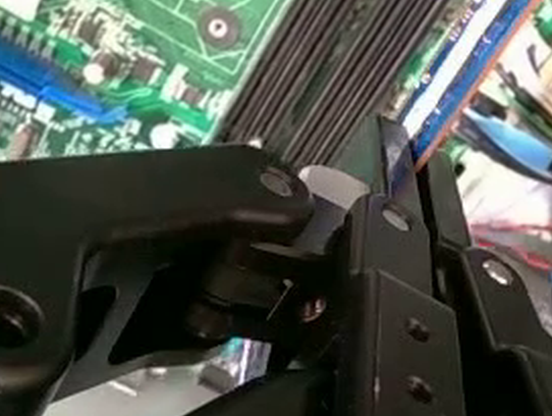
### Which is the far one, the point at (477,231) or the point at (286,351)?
the point at (477,231)

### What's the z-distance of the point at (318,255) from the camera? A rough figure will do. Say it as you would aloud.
eleven centimetres

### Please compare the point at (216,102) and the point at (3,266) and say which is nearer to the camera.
the point at (3,266)

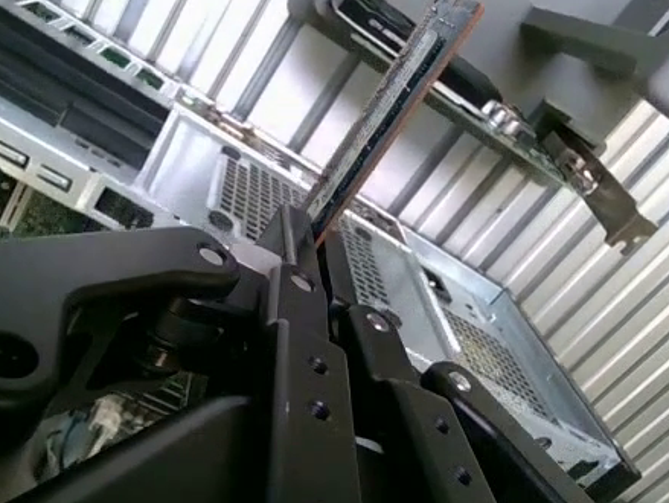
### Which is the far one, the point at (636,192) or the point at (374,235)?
the point at (636,192)

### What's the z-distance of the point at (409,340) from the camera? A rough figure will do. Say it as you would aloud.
twenty-five centimetres

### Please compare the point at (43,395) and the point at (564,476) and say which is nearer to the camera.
the point at (43,395)

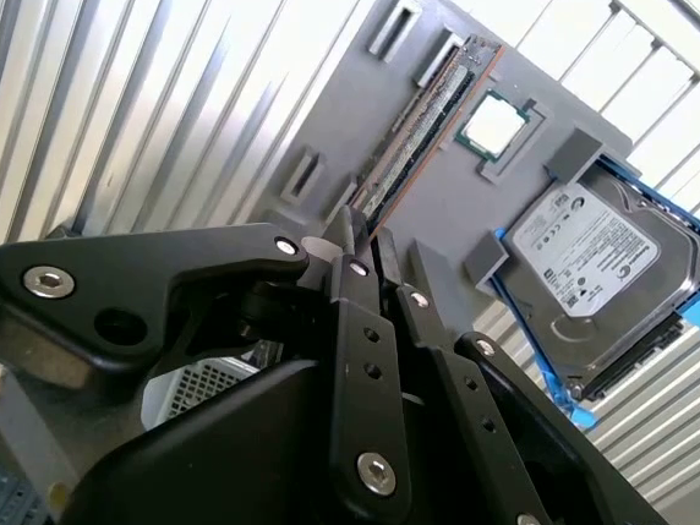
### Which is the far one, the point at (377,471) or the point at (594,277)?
the point at (594,277)

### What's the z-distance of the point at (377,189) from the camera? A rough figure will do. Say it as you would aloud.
fifteen centimetres

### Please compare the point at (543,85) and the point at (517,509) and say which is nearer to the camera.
the point at (517,509)

